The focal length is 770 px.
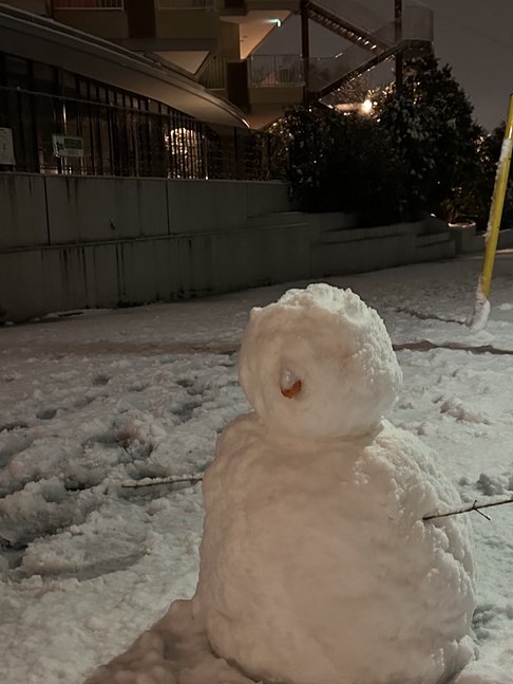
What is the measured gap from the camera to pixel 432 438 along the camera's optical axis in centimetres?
486

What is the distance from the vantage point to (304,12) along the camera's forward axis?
3289 centimetres

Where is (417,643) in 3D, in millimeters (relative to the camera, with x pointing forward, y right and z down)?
(2310, 481, 899)

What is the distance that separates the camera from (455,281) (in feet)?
46.6

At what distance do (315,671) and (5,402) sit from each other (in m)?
4.32

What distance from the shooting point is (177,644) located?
2627mm

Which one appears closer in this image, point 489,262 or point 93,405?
point 93,405

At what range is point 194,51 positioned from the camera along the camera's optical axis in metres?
18.8

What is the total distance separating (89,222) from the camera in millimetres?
11558

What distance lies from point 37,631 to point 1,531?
1101mm

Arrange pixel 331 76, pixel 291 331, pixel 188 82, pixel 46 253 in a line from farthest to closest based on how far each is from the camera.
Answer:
pixel 331 76, pixel 188 82, pixel 46 253, pixel 291 331

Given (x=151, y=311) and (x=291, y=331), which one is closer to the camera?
(x=291, y=331)

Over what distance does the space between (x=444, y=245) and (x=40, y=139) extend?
510 inches

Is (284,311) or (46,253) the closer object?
(284,311)

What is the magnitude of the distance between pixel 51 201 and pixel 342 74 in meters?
25.1

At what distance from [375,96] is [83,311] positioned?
920 inches

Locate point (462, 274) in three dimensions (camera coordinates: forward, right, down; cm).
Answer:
(1565, 420, -138)

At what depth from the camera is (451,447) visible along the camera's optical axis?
4.69 metres

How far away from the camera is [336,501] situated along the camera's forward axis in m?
2.26

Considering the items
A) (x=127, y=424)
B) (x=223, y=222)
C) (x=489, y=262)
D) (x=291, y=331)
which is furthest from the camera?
(x=223, y=222)

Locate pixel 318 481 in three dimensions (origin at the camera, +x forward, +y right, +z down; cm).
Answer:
(229, 18, 41)

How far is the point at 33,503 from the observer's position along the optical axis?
4.07 metres

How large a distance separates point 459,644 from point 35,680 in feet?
4.51
